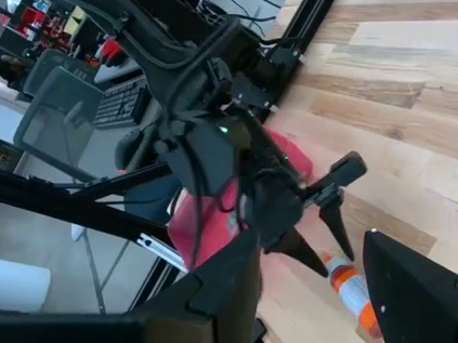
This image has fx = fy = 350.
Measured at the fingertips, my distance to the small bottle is two hundred eighty-seven millimetres.
